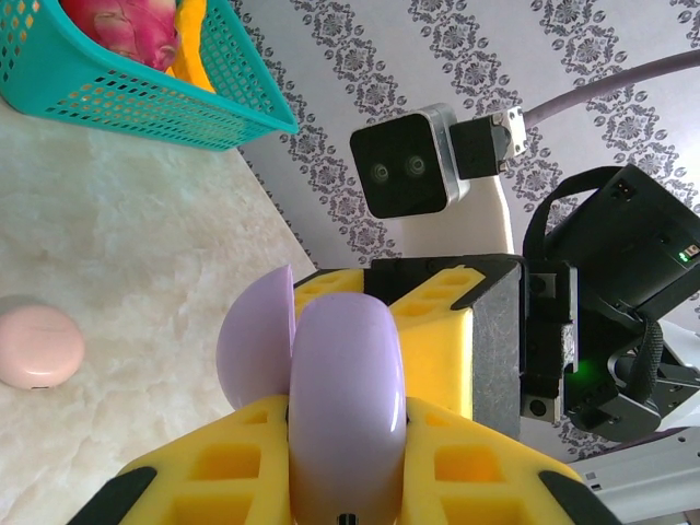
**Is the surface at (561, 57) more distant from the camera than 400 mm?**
yep

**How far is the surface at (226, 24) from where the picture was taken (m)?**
roughly 0.574 m

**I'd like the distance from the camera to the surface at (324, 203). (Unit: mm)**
roughly 714 mm

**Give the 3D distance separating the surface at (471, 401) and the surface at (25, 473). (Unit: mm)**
roughly 235 mm

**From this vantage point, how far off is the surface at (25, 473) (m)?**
roughly 0.219 m

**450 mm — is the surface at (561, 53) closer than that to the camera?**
nope

